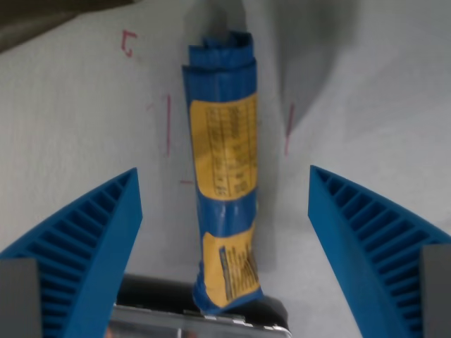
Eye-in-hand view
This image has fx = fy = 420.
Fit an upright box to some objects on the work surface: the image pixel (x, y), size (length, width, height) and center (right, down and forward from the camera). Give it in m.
blue and yellow wrapper: [220, 79]; [0.149, 0.036, 0.037]; [-0.002, 0.008, 0.225] m

